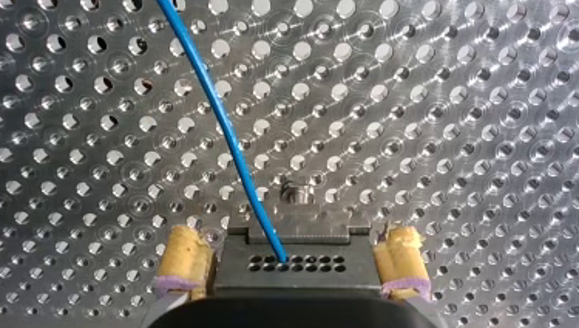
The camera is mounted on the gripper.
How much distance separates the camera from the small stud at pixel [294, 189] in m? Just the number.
0.26
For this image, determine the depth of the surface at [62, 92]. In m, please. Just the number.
0.24
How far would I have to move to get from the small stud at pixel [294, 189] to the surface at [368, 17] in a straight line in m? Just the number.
0.10
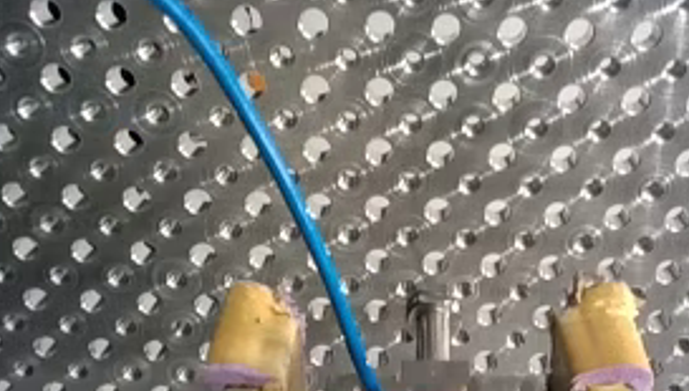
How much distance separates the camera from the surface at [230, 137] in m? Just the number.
0.25
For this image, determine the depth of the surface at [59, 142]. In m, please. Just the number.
0.26
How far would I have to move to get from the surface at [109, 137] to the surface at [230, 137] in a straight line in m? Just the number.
0.04
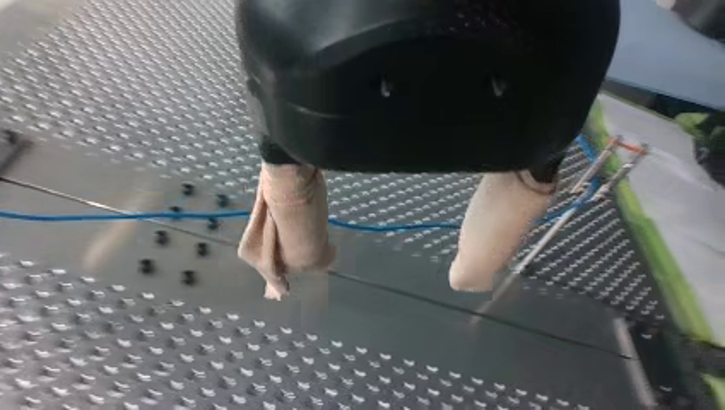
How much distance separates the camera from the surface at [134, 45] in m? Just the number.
0.57
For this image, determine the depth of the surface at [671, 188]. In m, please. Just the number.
0.84
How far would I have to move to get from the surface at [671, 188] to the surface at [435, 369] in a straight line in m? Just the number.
0.63
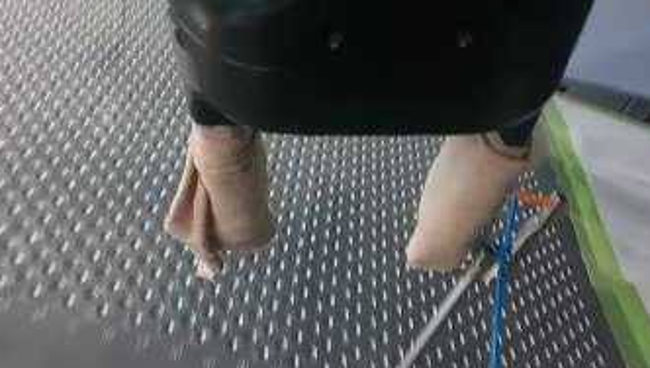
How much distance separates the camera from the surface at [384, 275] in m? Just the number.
0.46
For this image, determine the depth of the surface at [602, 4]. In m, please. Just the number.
1.18
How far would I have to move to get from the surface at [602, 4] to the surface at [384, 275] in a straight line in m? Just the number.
0.97
